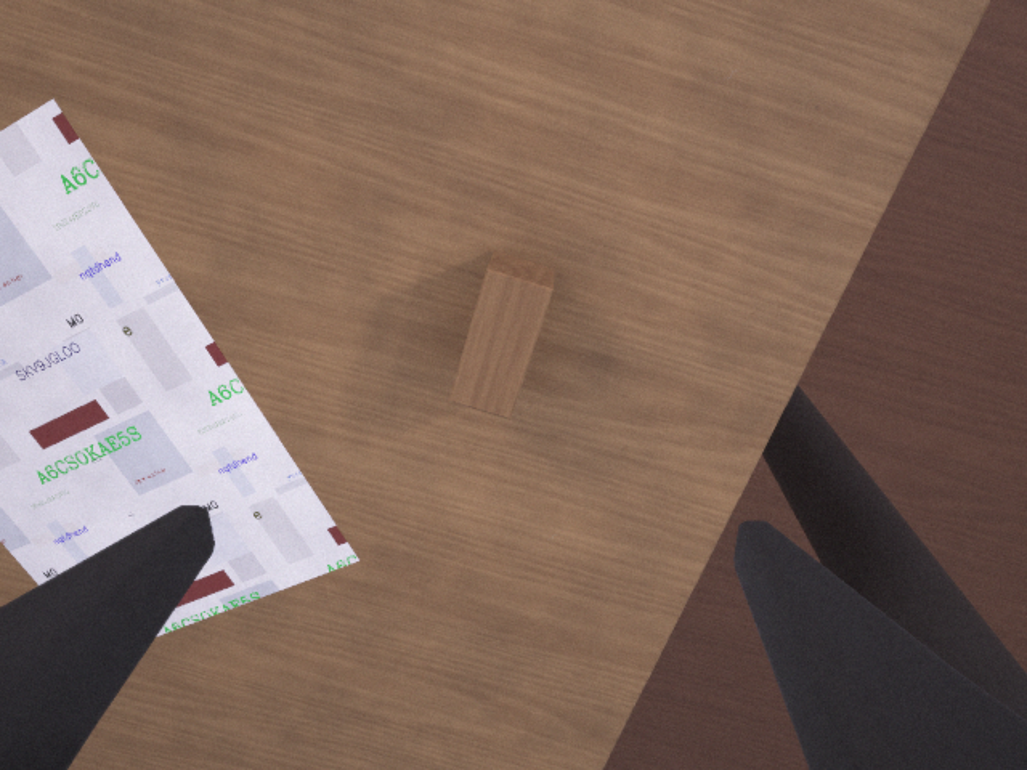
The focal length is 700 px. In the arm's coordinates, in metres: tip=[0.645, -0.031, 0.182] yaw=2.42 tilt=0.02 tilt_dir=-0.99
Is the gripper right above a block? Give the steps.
Block: at (503, 334)
Spot straight below the gripper: (536, 216)
Offset right in the image ≈ -0.014 m
Offset up in the image ≈ -0.049 m
Image right, in the arm's axes = (cos(yaw), sin(yaw)) = (cos(2.42), sin(2.42)) = (-0.751, 0.661)
Image up, in the arm's axes = (-sin(yaw), cos(yaw)) = (-0.661, -0.751)
Move = offset right · image right + offset up · image up = -0.014 · (-0.751, 0.661) + (-0.049) · (-0.661, -0.751) = (0.043, 0.028) m
New position = tip + move = (0.645, -0.031) + (0.043, 0.028) = (0.688, -0.003) m
Distance to move = √(0.043² + 0.028²) = 0.051 m
Lined up (within 0.02 m)? 0.051 ≥ 0.02, so no
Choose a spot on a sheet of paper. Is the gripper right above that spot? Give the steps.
Sheet of paper: at (127, 395)
Spot straight below the gripper: (536, 216)
Offset right in the image ≈ -0.235 m
Offset up in the image ≈ -0.104 m
Image right, in the arm's axes = (cos(yaw), sin(yaw)) = (cos(2.42), sin(2.42)) = (-0.751, 0.661)
Image up, in the arm's axes = (-sin(yaw), cos(yaw)) = (-0.661, -0.751)
Move = offset right · image right + offset up · image up = -0.235 · (-0.751, 0.661) + (-0.104) · (-0.661, -0.751) = (0.245, -0.077) m
New position = tip + move = (0.645, -0.031) + (0.245, -0.077) = (0.890, -0.108) m
Distance to move = √(0.245² + (-0.077)²) = 0.257 m
Lined up (within 0.02 m)? 0.257 ≥ 0.02, so no
